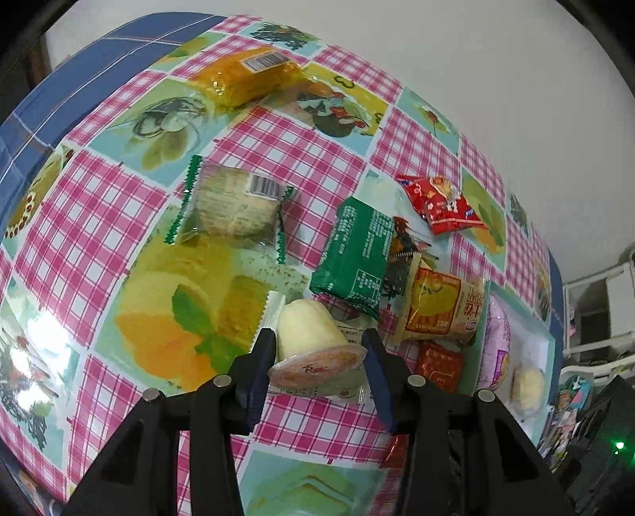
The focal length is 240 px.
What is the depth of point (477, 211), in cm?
26.0
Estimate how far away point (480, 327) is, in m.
0.186
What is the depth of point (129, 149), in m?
0.136
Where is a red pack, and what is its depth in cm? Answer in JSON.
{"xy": [435, 197], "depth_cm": 18.6}
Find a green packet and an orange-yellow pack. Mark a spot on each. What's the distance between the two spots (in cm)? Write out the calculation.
Green packet: at (351, 267), depth ≈ 15.1 cm
Orange-yellow pack: at (444, 305), depth ≈ 16.4 cm
Difference in the image plane ≈ 7.8 cm
Depth difference = 16.4 − 15.1 = 1.3 cm
Total distance = √(difference in the image plane² + depth difference²) = √(7.8² + 1.3²) = 7.9 cm
